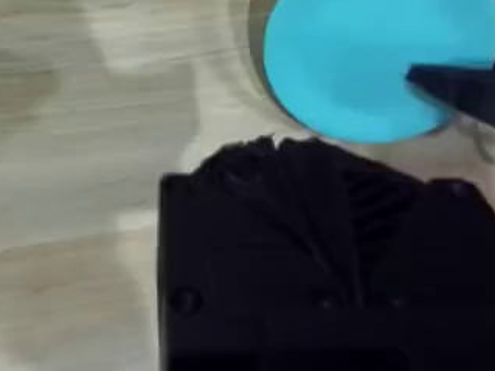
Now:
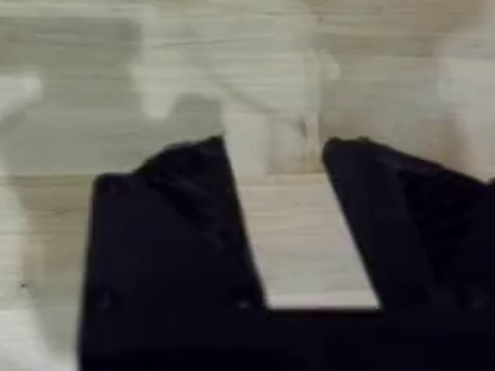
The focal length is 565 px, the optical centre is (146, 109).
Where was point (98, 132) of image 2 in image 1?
[78, 184]
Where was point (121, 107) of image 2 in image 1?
[106, 149]
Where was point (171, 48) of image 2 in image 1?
[166, 65]
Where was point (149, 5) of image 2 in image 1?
[136, 9]
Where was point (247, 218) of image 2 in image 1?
hidden
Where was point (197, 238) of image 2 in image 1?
on the gripper
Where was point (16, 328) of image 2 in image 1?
out of view
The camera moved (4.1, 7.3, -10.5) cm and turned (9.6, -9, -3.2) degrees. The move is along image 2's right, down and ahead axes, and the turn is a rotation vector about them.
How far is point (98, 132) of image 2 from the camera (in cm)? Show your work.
Match in image 1: (78, 184)
Lens distortion: small
Corrected for the turn = (78, 184) rotated by (-9.6, 9, 3.2) degrees = (159, 281)
Parallax in y = 281 - 132 = 149 px
Pixels from centre = 281 - 109 = 172 px
Depth = (focal length × move down - pixels from centre × move ahead) / parallax = (565 × 7.3 - 172 × (-10.5)) / 149 = (4124.5 - (-1806)) / 149 = 5930.5 / 149 = 39.8 cm
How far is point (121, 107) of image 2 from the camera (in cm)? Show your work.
Match in image 1: (106, 149)
Lens distortion: small
Corrected for the turn = (106, 149) rotated by (-9.6, 9, 3.2) degrees = (190, 247)
Parallax in y = 247 - 107 = 140 px
Pixels from centre = 247 - 109 = 138 px
Depth = (focal length × move down - pixels from centre × move ahead) / parallax = (565 × 7.3 - 138 × (-10.5)) / 140 = (4124.5 - (-1449)) / 140 = 5573.5 / 140 = 39.8 cm
